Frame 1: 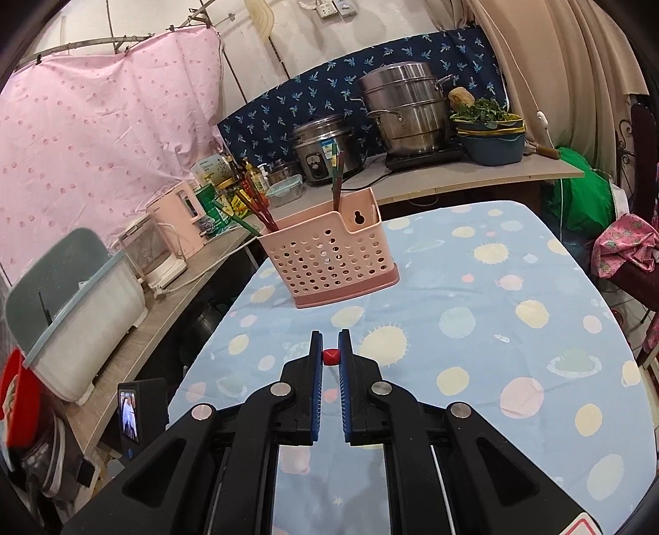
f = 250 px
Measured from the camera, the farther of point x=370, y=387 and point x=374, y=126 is point x=374, y=126.
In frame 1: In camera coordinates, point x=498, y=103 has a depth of 697 mm.
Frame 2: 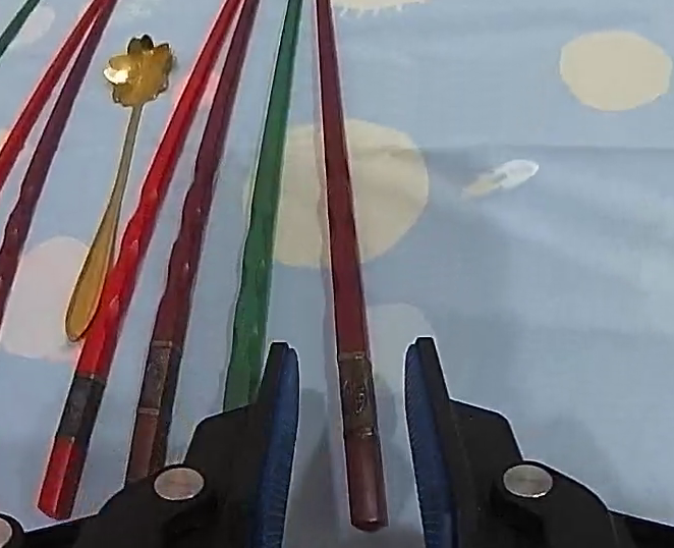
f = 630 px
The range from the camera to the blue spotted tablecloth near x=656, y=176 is 152 mm.
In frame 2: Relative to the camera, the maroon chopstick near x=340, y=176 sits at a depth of 177 mm.
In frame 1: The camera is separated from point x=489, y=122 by 492 mm.
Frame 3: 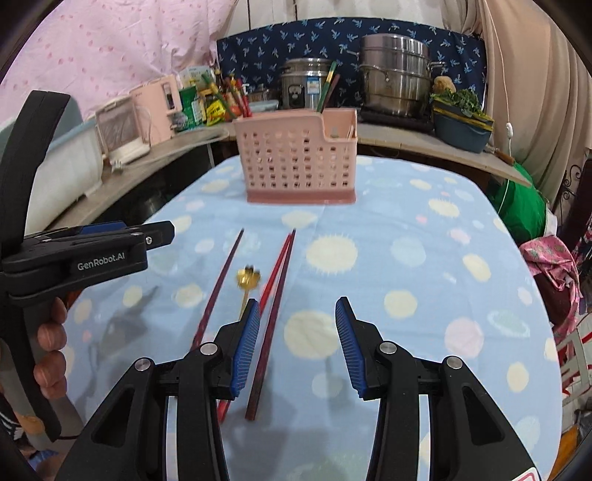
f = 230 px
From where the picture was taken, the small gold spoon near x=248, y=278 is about 249 mm away.
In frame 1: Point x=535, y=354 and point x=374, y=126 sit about 1157 mm from each other.
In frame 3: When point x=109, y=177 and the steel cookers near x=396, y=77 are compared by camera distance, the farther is the steel cookers near x=396, y=77.
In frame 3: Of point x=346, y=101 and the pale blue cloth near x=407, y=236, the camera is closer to the pale blue cloth near x=407, y=236.
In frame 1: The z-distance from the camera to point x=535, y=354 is 202 mm.
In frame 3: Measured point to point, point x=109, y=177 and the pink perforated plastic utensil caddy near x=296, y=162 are 538 mm apart.
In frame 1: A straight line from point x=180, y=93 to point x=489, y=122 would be 1303 mm long.
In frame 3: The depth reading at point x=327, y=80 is 285 mm.
